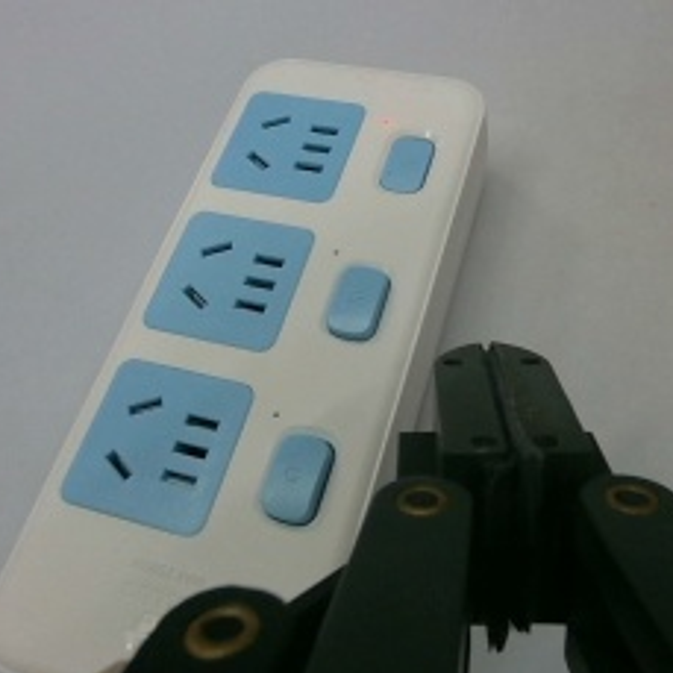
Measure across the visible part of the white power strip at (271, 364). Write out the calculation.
Physical span: about 15.3 cm
Opposite edges: (131, 650), (413, 78)
Apparent span = sqrt((413 - 131)^2 + (650 - 78)^2) = 638 px
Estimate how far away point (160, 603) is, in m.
0.124
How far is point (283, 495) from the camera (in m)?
0.130
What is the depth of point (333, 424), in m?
0.137
